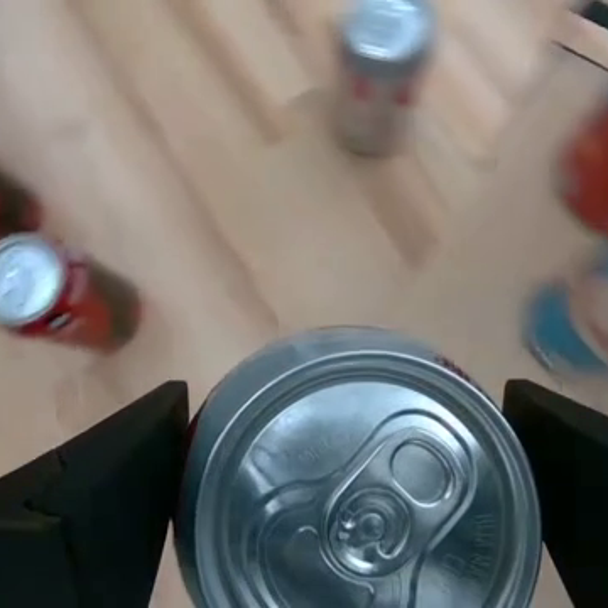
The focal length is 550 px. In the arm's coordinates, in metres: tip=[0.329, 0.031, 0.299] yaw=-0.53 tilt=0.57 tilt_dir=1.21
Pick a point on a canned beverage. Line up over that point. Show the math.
Canned beverage: at (357, 473)
Spot straight below the gripper: (353, 401)
Offset right in the picture ≈ 0.001 m
Offset up in the picture ≈ -0.012 m
Picture right, in the arm's axes = (cos(yaw), sin(yaw)) = (cos(-0.53), sin(-0.53)) = (0.863, -0.506)
Picture up, in the arm's axes = (-sin(yaw), cos(yaw)) = (0.506, 0.863)
Move = offset right × picture right + offset up × picture up = 0.001 × (0.863, -0.506) + (-0.012) × (0.506, 0.863) = (-0.005, -0.011) m
Goal = tip + move = (0.329, 0.031) + (-0.005, -0.011) = (0.324, 0.020) m
Distance to move = √((-0.005)² + (-0.011)²) = 0.012 m
Already lined up (within 0.02 m)? 0.012 < 0.02, so yes
